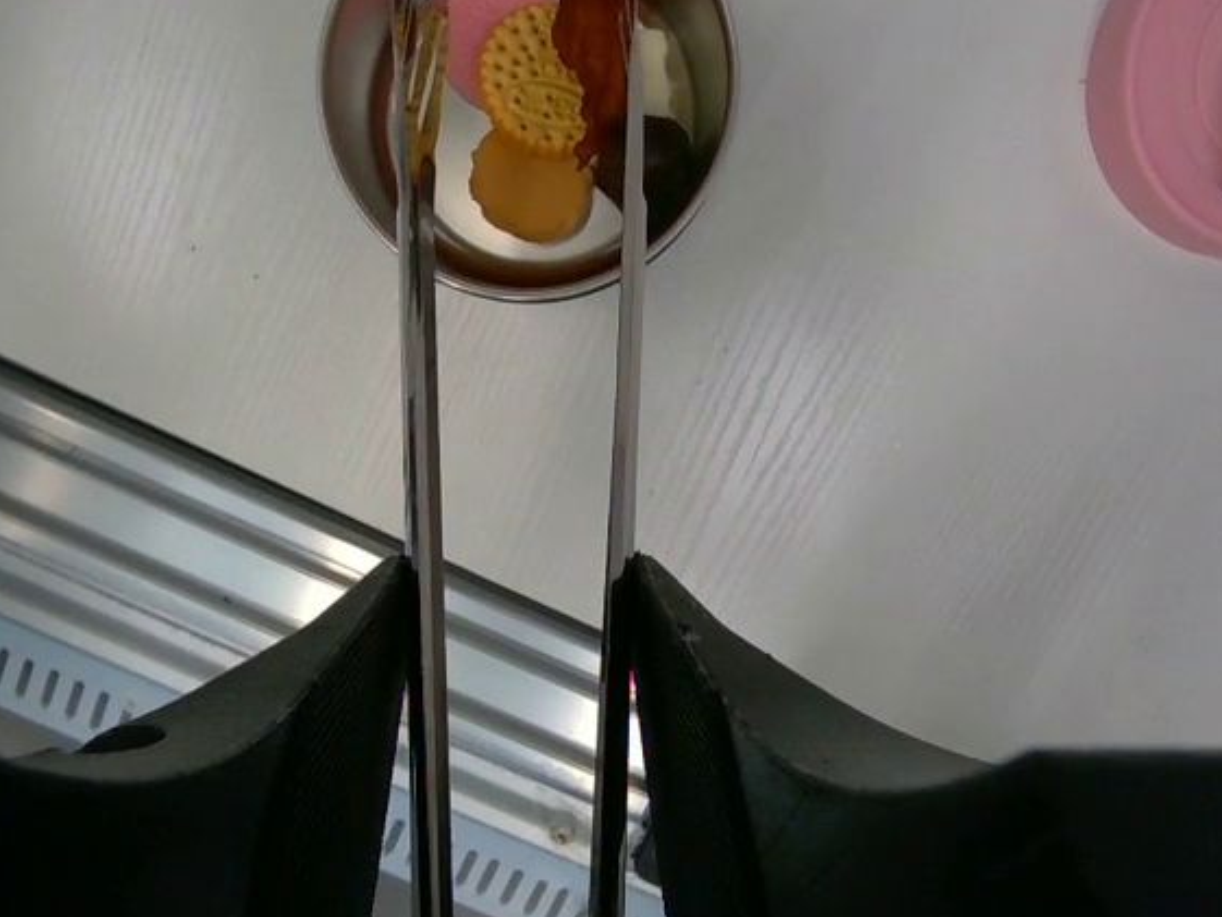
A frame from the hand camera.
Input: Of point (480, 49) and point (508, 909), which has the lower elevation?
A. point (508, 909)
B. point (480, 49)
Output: A.
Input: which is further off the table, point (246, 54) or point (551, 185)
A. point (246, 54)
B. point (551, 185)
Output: B.
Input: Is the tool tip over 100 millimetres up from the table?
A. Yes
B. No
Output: A.
